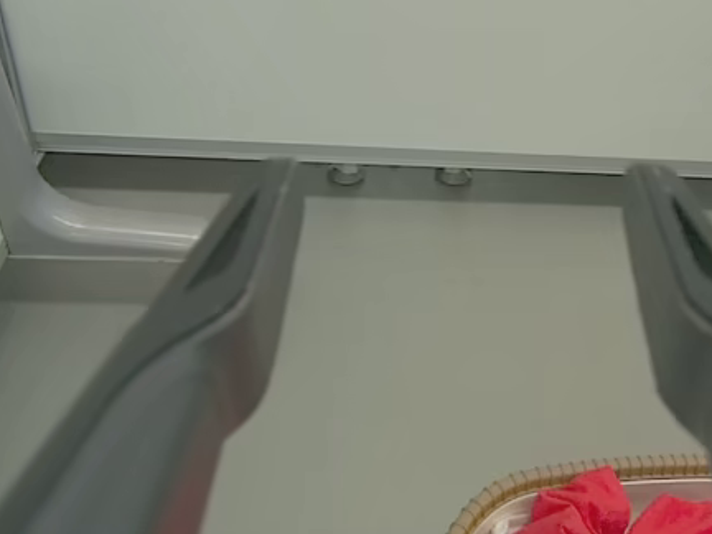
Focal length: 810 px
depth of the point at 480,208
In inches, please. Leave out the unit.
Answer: 32.1
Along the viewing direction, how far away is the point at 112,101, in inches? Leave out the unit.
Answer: 27.9
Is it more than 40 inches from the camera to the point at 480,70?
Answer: no
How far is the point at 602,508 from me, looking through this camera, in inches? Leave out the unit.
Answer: 16.6
